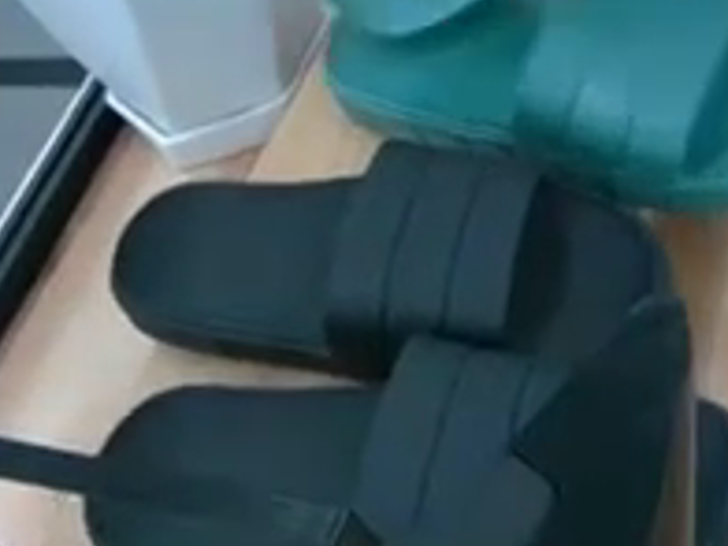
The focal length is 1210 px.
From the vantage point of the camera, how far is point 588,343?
435 millimetres

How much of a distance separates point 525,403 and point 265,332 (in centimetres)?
13.9

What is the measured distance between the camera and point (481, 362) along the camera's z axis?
16.61 inches

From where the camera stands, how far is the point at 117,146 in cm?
72.1

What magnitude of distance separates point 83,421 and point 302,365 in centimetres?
13.2

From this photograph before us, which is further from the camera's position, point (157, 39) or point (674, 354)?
point (157, 39)

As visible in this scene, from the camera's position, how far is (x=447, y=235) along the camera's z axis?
463 millimetres

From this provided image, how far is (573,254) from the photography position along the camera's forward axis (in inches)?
17.98

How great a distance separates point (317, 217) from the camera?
526 millimetres

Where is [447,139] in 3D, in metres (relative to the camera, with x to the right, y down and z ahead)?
(0.038, -0.059, 0.538)

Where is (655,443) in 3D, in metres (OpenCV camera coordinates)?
(0.018, 0.011, 0.075)

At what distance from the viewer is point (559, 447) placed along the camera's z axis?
0.08 meters

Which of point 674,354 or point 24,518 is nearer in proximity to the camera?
point 674,354

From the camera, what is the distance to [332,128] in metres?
0.66

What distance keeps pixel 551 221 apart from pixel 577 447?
0.40m

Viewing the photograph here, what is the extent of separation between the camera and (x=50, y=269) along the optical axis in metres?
0.68

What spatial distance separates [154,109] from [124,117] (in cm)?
7.1

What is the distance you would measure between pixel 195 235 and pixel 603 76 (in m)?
0.19

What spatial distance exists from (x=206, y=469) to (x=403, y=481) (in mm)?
94

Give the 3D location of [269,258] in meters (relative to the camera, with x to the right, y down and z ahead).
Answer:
(-0.036, -0.007, 0.524)
